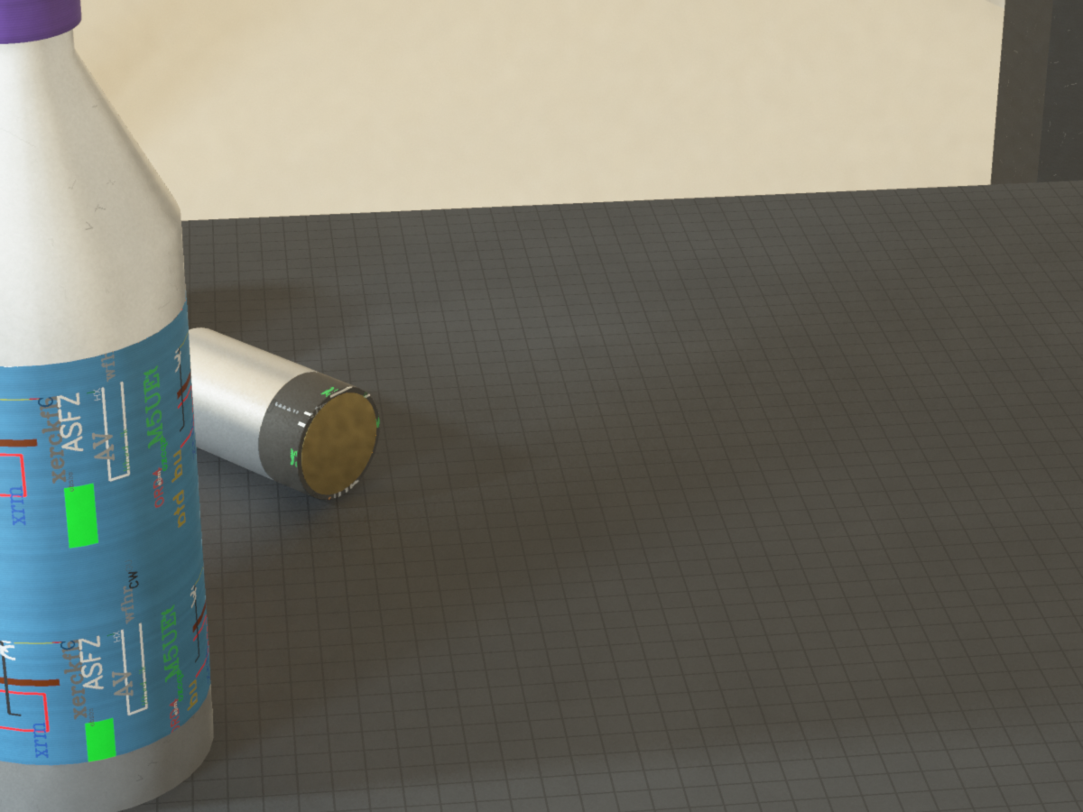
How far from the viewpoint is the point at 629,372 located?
2.696 ft

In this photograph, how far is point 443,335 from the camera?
84.6cm

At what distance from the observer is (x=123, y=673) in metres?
0.60

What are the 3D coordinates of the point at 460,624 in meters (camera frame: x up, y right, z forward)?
(-0.056, -0.021, 0.687)

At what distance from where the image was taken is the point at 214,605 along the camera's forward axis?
69.5cm

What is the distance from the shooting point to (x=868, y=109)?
328.5 centimetres

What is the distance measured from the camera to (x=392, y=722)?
64.6 centimetres

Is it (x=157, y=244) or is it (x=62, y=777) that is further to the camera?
(x=62, y=777)

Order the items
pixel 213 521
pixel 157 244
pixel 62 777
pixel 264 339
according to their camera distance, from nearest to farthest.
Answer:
1. pixel 157 244
2. pixel 62 777
3. pixel 213 521
4. pixel 264 339

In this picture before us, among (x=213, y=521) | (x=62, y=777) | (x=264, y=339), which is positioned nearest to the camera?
(x=62, y=777)

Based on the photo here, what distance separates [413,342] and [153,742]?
25.4 cm

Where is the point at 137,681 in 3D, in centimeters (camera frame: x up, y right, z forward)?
(-6.2, -9.1, 60.1)

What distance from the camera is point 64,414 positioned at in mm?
566

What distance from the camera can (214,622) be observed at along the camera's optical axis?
0.69 meters

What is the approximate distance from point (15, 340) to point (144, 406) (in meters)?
0.03

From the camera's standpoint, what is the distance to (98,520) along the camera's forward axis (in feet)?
1.90

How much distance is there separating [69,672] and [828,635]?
0.20m

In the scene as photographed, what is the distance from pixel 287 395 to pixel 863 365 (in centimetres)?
19.2

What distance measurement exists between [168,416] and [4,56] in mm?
87

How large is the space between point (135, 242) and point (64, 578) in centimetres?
7.7

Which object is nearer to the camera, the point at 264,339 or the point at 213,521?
the point at 213,521

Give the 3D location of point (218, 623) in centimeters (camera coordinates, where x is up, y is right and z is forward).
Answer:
(-5.6, -8.3, 68.7)

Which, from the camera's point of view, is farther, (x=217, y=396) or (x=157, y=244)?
(x=217, y=396)
